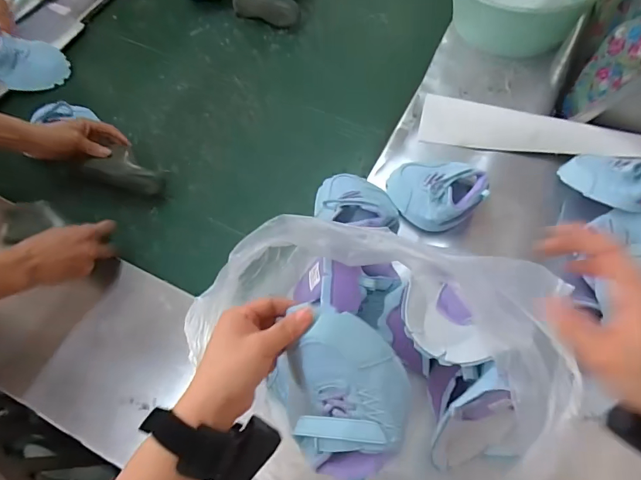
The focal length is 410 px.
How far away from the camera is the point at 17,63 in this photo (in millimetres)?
895

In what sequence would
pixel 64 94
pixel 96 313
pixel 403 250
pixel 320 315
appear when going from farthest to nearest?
1. pixel 64 94
2. pixel 96 313
3. pixel 403 250
4. pixel 320 315

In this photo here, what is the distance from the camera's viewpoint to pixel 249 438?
1.128 feet

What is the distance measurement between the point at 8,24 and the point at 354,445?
1.100 metres

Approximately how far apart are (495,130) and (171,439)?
67.0 centimetres

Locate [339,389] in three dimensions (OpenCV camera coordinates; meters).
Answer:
(0.017, 0.131, 0.353)

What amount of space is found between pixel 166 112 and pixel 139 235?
11.37 inches

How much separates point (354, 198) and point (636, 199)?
400 millimetres

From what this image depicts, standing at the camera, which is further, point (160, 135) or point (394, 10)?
point (394, 10)

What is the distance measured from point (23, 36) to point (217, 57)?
415 millimetres

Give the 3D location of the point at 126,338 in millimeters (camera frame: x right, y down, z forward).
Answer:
(-294, 151, 641)

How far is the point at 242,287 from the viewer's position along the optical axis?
0.519 metres

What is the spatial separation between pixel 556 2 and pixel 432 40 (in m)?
0.276

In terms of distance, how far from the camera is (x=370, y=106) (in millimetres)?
849

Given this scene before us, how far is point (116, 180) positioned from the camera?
2.430 feet

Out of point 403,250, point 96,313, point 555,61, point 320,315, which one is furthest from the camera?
point 555,61

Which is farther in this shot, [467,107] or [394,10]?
[394,10]

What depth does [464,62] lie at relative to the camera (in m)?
0.837

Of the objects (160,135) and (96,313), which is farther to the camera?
(160,135)

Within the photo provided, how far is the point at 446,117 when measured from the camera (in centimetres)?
74.0

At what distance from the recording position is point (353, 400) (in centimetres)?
35.1

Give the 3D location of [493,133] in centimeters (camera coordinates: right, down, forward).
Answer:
(30.2, -18.5, 71.3)

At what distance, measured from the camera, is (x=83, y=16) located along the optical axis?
3.269 ft
